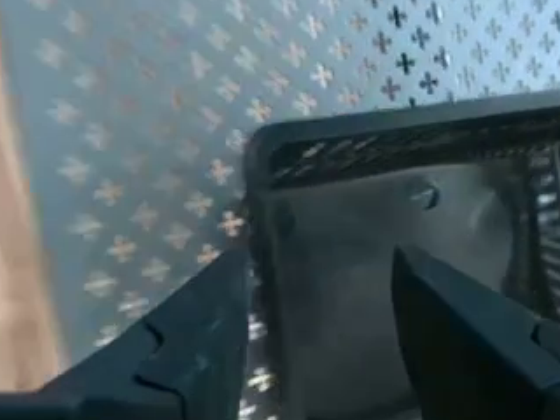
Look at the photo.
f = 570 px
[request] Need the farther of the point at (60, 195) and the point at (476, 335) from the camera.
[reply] The point at (60, 195) is the farther one.
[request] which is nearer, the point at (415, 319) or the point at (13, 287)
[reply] The point at (415, 319), it seems.
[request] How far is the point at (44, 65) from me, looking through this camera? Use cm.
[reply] Estimated at 16.8cm.
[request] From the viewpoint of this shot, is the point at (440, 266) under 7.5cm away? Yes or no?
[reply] No.
